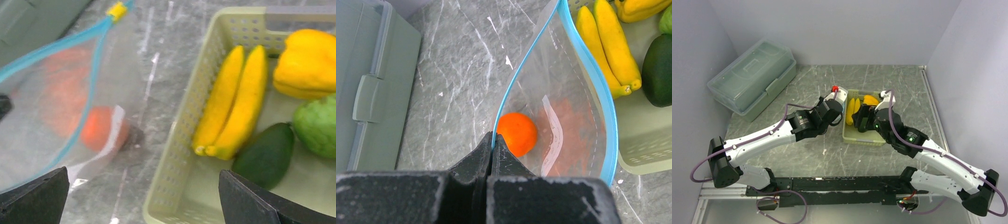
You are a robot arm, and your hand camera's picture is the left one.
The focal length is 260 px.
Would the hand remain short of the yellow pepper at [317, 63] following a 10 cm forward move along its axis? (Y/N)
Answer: Y
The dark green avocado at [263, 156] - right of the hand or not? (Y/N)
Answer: Y
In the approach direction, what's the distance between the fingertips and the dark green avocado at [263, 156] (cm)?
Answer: 9.7
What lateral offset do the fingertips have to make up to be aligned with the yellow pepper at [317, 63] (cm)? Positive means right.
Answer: 19.0
